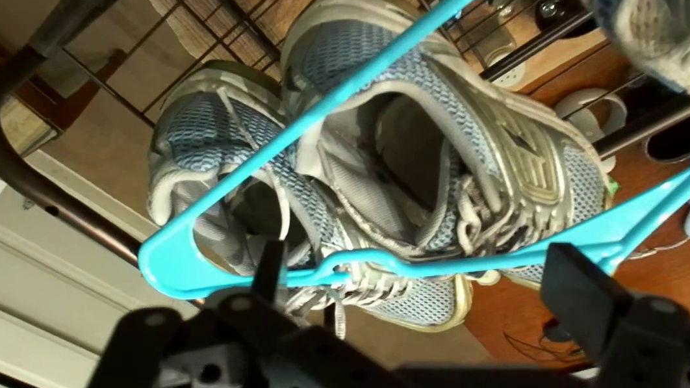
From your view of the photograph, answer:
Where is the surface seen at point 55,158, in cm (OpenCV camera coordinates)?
(-102.7, -12.5, 165.1)

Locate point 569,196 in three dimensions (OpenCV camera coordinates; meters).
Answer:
(0.129, 0.002, 0.281)

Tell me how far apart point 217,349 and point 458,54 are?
215mm

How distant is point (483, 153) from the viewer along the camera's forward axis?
224mm

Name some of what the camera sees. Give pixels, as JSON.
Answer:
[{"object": "hanger", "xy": [170, 261]}]

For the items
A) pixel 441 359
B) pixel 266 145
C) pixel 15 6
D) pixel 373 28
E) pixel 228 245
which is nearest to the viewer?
pixel 266 145

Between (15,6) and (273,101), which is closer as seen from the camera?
(273,101)

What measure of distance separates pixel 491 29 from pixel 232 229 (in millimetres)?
416

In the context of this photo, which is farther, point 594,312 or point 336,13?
point 336,13

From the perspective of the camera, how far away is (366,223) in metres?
0.240

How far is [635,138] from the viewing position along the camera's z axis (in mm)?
324

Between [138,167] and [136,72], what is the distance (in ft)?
1.189

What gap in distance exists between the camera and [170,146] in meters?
0.232

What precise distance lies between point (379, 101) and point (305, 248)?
9.2 centimetres

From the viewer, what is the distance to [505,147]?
0.806 ft

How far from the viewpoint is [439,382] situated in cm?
9.0

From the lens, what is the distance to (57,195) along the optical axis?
9.46 inches

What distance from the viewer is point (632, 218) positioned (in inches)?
8.14
